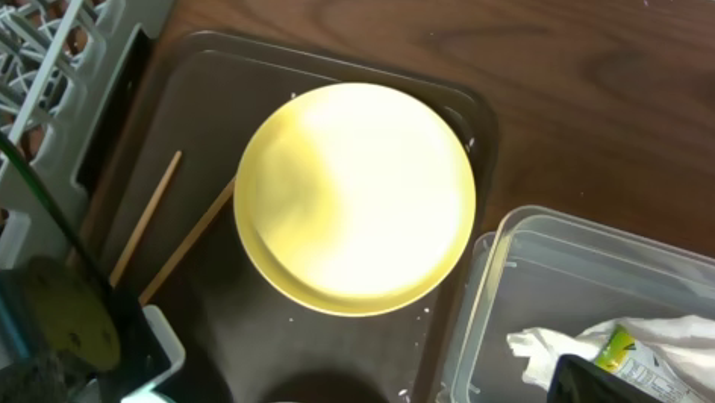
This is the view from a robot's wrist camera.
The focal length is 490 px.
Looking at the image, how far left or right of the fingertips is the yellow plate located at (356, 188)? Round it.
It's 4 cm right.
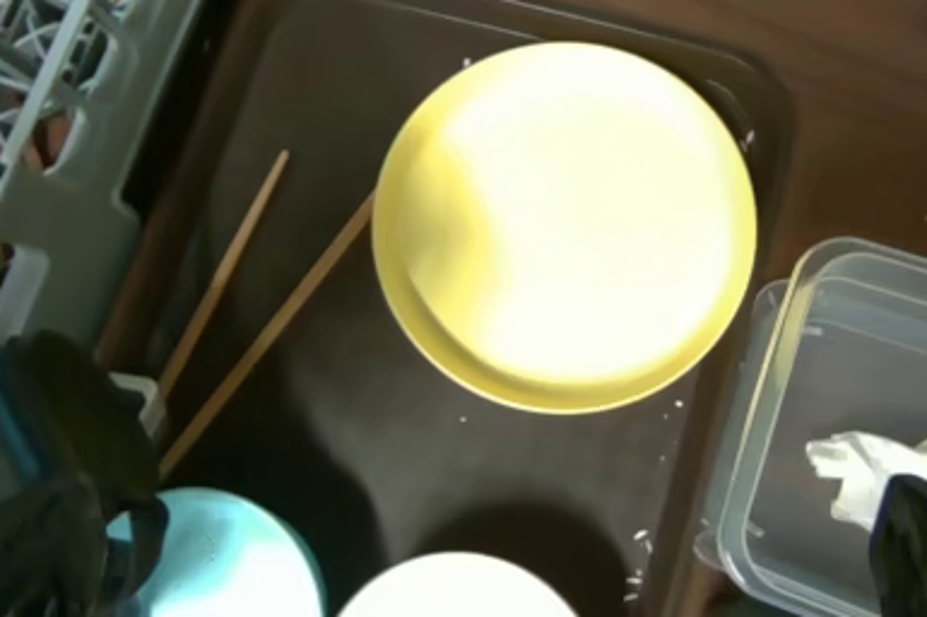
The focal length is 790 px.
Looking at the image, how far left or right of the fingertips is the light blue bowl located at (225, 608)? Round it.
It's 12 cm left.
